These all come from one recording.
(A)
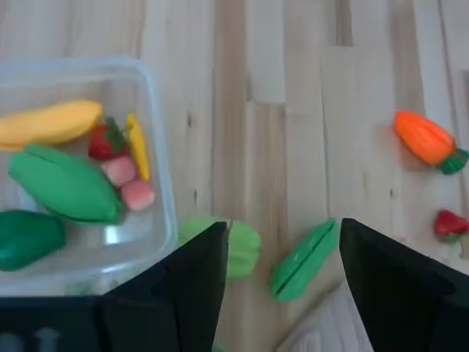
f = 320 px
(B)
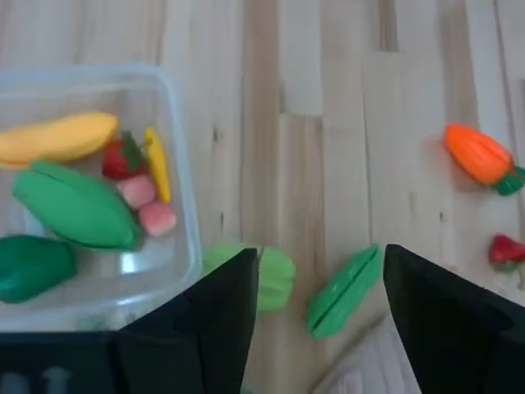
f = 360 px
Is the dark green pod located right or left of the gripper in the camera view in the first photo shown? left
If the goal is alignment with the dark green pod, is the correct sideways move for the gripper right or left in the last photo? left
